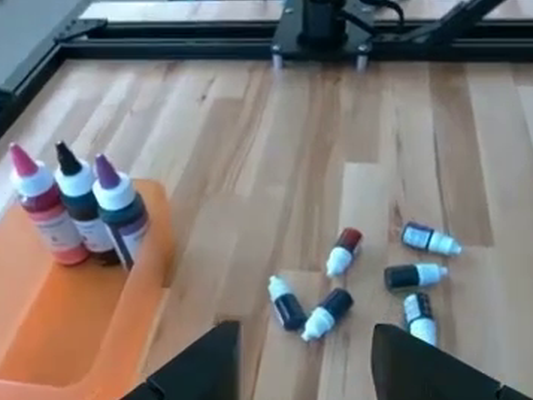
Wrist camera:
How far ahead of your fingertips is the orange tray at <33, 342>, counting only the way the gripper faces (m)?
0.241 m ahead.
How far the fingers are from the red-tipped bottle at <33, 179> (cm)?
About 32.3 cm straight-line.
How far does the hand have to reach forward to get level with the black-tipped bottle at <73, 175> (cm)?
Close to 26.2 cm.
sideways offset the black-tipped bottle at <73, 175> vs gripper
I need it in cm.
15.7 cm to the left, approximately.
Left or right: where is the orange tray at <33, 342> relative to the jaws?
For the orange tray at <33, 342>, it's left.
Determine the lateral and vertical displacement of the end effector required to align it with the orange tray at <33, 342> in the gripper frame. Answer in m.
You'd move 0.200 m to the left and 0.134 m down.
